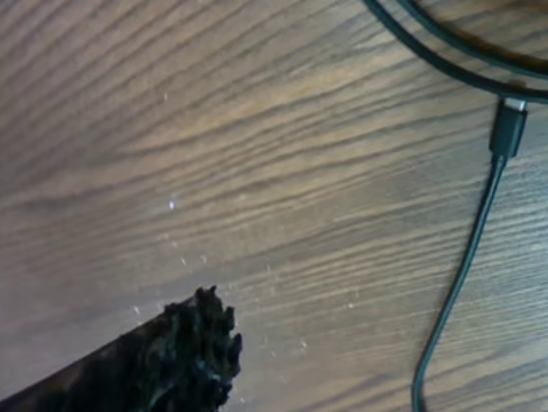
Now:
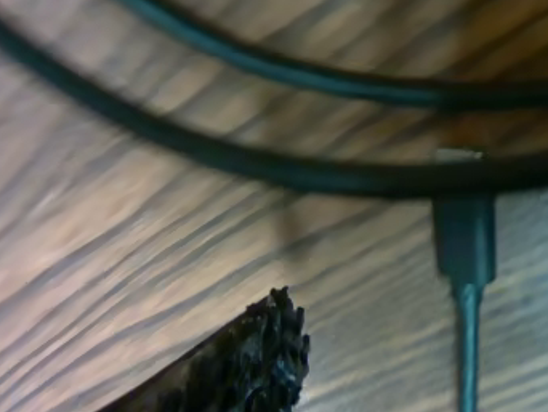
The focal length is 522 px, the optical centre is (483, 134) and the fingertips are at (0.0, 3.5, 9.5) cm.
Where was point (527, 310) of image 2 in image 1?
[522, 180]
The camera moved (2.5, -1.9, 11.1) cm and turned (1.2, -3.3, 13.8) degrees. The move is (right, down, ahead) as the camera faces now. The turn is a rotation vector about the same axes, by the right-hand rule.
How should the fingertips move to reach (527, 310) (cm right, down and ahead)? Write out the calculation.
In image 1: (522, 180)
Lens distortion: small
Without the rotation = (522, 180) rotated by (-1.2, 3.3, -13.8) degrees = (563, 177)
Shift in y = 177 − 310 = -133 px
Pixels from centre = 177 − 134 = 43 px
Depth = (focal length × move down − pixels from centre × move ahead) ÷ shift = (522 × (-1.9) − 43 × 11.1) ÷ (-133) = (-991.8 − 477.3) ÷ (-133) = -1469.1 ÷ (-133) = 11.0 cm
Right of the camera = (x − centre x) × depth ÷ focal length = (527 − 483) × 11.0 ÷ 522 = 0.9 cm
Down from the camera = (y − centre y) × depth ÷ focal length = (310 − 134) × 11.0 ÷ 522 = 3.7 cm
From the fingertips = (right, down, depth) − fingertips = (0.9, 3.7, 11.0) − (0.0, 3.5, 9.5) = (0.9, 0.2, 1.5) cm
Between the fingers? maybe
